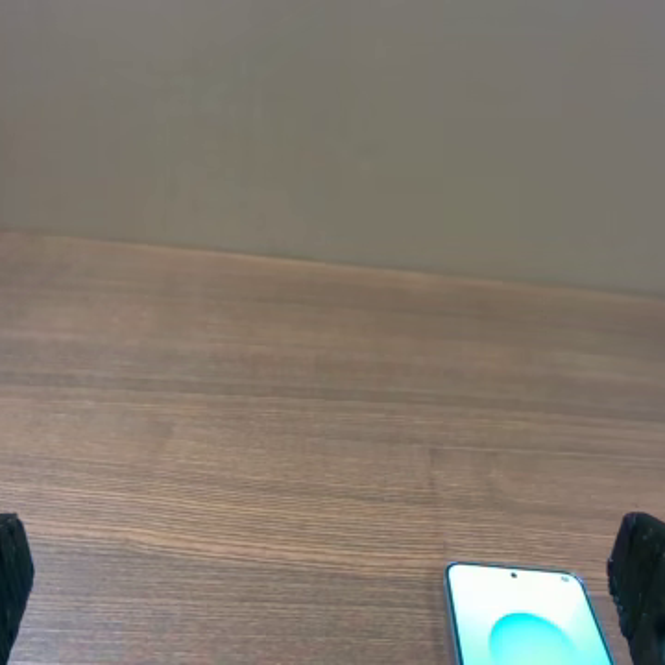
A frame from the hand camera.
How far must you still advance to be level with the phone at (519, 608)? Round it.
0.12 meters.
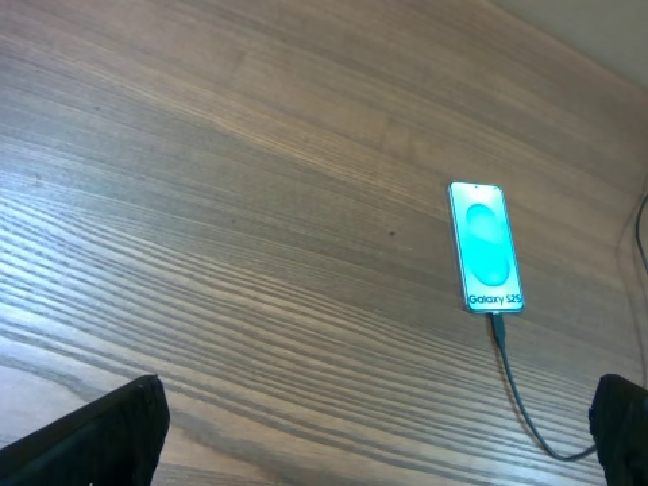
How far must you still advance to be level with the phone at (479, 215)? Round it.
0.38 meters.
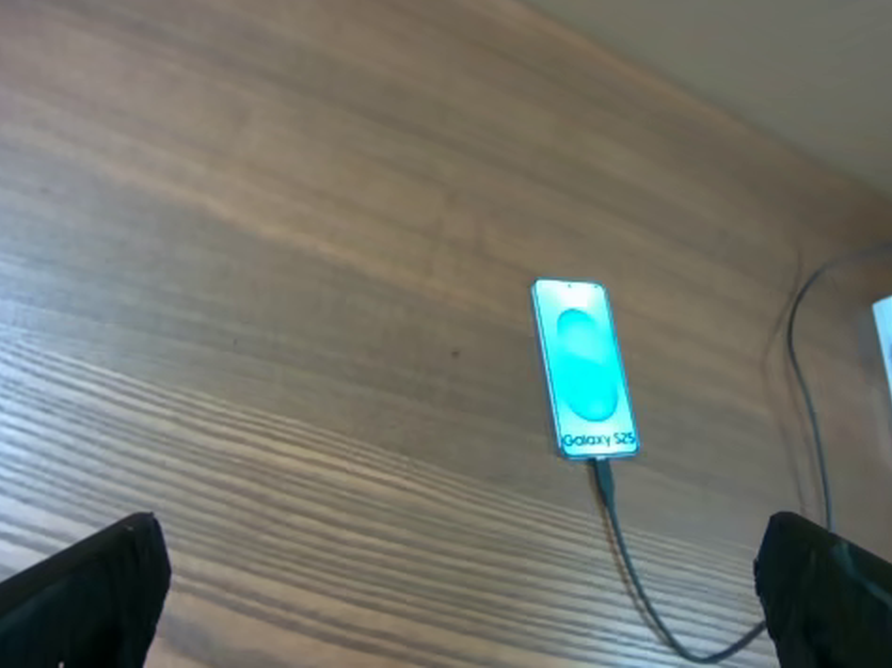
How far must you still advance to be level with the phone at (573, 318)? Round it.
0.38 meters.
